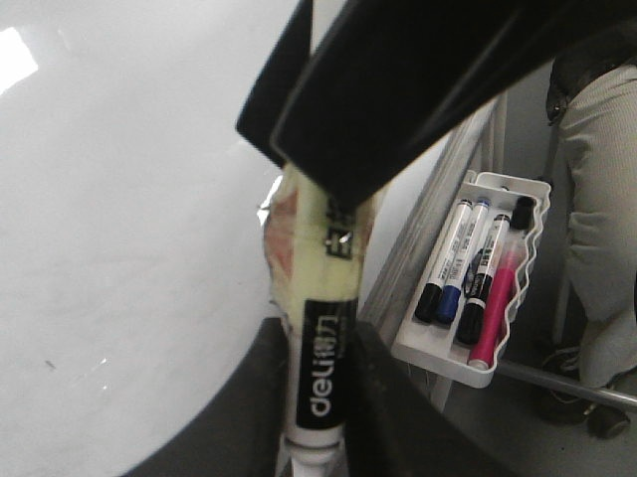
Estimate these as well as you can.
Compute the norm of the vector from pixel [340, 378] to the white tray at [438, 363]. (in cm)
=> Measured in 3D, the distance from pixel [340, 378] to the white tray at [438, 363] is 30.0 cm.
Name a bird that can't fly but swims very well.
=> A penguin
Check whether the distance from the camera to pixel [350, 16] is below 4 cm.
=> No
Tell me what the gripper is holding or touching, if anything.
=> It is holding a white marker with a black label.
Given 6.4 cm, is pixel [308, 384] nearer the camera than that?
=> No
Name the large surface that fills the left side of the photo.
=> A glossy whiteboard
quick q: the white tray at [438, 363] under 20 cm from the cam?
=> No
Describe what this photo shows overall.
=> A dark gripper is in the foreground with a marker close to the camera, in front of a large glossy white board. Beside the board's edge is a white tray with several markers in it. Part of a person in light-coloured trousers is visible in the background on the right.
